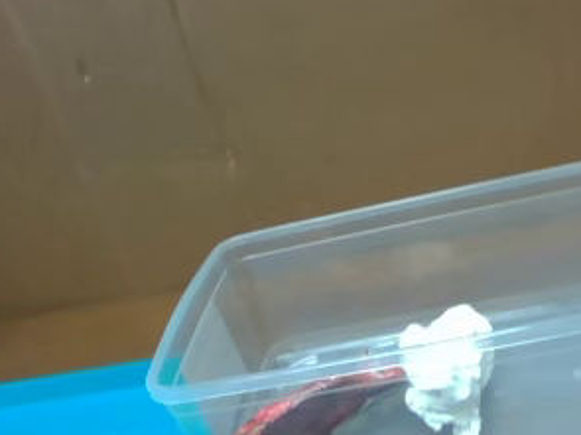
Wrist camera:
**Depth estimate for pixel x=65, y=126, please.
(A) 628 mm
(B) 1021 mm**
(A) 628 mm

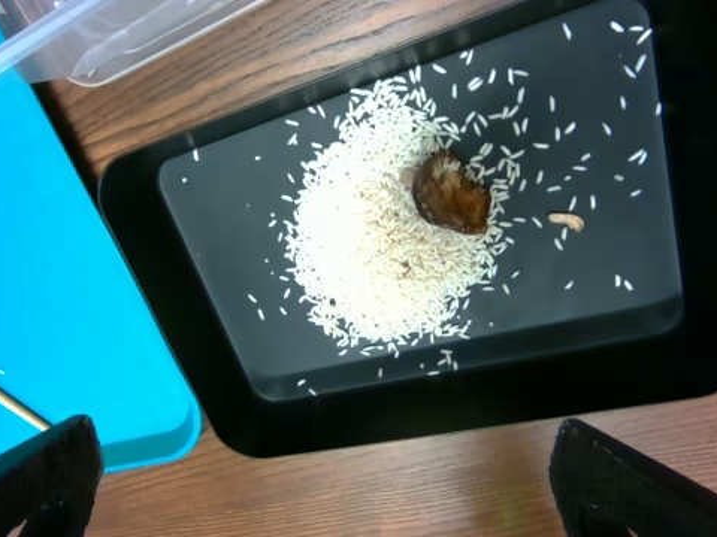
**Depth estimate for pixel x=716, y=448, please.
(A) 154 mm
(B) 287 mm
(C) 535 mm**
(B) 287 mm

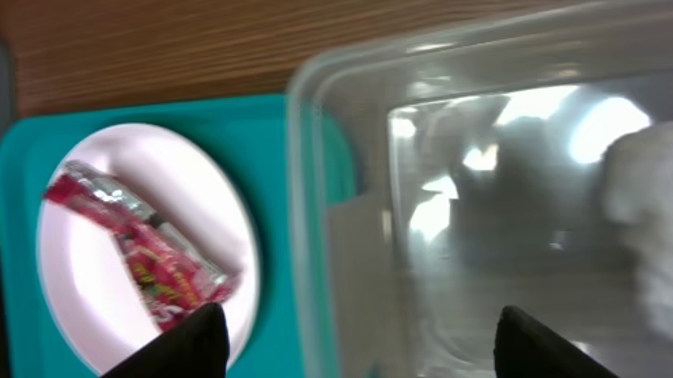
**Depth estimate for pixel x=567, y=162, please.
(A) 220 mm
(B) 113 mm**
(A) 220 mm

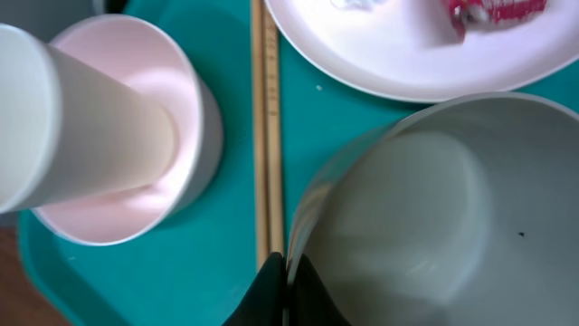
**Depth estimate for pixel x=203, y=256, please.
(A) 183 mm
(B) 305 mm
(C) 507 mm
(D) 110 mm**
(A) 183 mm

